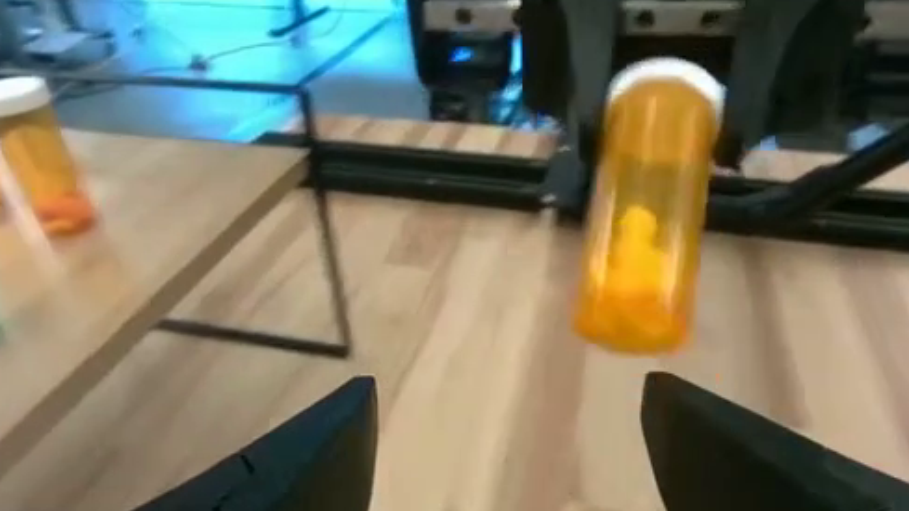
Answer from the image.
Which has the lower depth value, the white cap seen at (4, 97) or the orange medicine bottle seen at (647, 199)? The orange medicine bottle
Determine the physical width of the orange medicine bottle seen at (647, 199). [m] Approximately 0.023 m
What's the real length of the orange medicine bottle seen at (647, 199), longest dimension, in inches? Approximately 2.6 in
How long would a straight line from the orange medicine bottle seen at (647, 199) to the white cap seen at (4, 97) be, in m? Approximately 0.238 m
